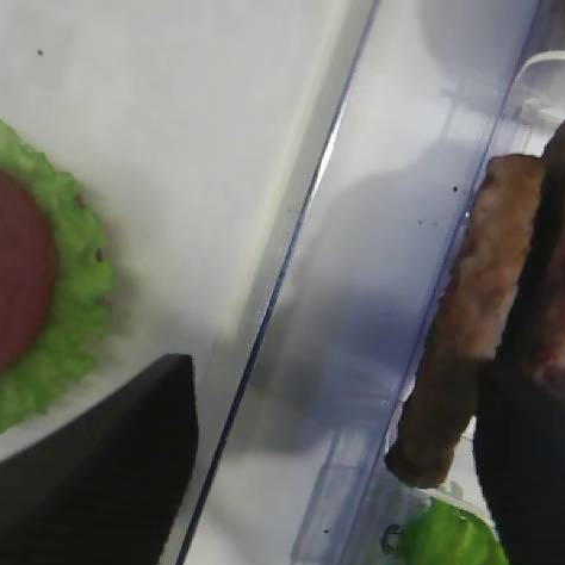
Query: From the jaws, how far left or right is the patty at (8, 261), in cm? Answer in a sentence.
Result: The lateral offset of the patty at (8, 261) from the gripper fingertips is 11.5 cm left.
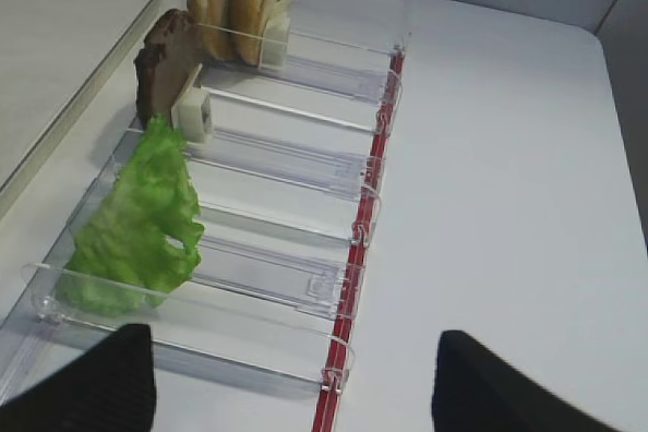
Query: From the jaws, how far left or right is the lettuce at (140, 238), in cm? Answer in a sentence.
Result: The lateral offset of the lettuce at (140, 238) from the gripper fingertips is 8.4 cm left.
